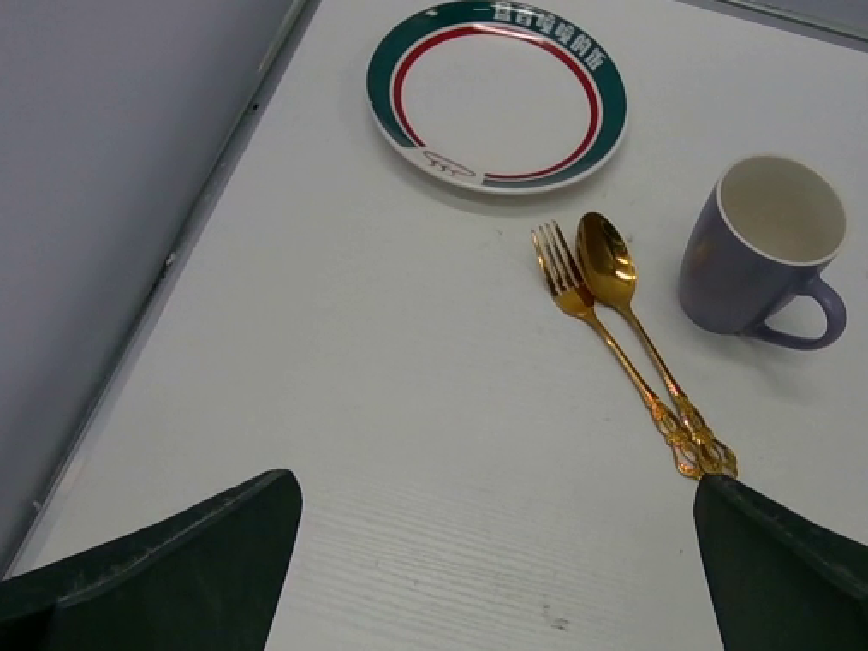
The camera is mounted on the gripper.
Turned upside down, would this picture show the gold spoon at <632, 321> on the gripper's right?
A: yes B: no
B

Should the camera swing right or left to carry the gold fork at <584, 312> away from the centre of the view?
A: right B: left
B

If the gripper moved sideways into the gold spoon at <632, 321>, which side of the gripper, left or right, would trail behind the contact, as the camera sees it?
A: right B: left
B

If someone wants the gripper to back off from the gold fork at <584, 312>, which way, right or left, should they move it in the camera's view?
A: right B: left
B

